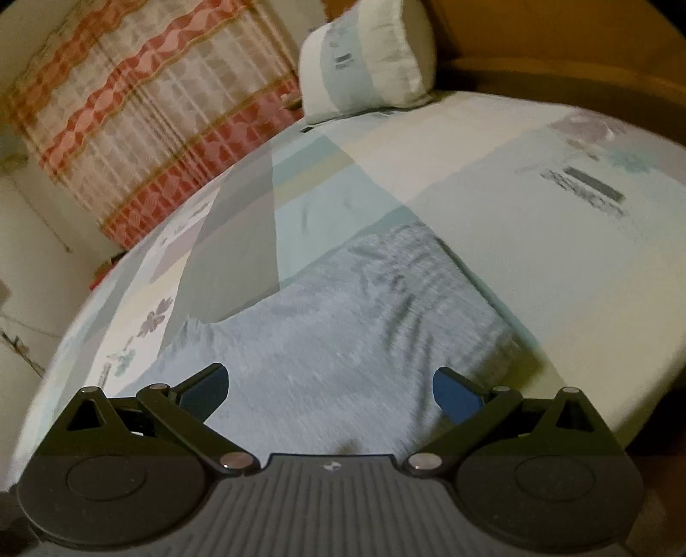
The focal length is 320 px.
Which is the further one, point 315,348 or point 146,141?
point 146,141

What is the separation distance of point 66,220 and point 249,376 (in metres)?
3.17

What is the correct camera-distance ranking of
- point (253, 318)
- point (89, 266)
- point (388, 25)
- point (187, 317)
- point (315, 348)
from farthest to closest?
point (89, 266)
point (388, 25)
point (187, 317)
point (253, 318)
point (315, 348)

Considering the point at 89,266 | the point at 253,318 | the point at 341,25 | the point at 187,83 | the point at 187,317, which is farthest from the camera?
the point at 89,266

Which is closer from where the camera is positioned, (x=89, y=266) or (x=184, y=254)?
(x=184, y=254)

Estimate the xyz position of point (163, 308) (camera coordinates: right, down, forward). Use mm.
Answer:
(-315, 26, 537)

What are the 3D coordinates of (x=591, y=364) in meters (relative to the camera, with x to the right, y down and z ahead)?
(0.157, 0.042, 0.144)

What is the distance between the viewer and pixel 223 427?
238mm

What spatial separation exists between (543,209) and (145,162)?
2770 millimetres

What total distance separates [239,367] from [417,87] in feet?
2.21

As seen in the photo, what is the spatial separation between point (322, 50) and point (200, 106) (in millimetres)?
1804

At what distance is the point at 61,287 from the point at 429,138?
9.008ft

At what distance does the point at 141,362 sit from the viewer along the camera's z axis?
0.44m

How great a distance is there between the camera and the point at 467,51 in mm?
509

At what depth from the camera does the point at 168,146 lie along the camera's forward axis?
2138 millimetres

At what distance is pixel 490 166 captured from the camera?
1.039 ft

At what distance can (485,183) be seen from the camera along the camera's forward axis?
0.990 ft

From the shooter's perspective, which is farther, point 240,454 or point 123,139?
point 123,139

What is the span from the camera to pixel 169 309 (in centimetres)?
51.5

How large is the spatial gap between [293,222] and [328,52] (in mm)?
625

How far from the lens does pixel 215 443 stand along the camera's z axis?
6.4 cm

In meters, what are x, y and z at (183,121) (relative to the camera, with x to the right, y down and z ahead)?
(-1.178, -1.373, 2.064)

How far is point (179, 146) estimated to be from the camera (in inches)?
85.16
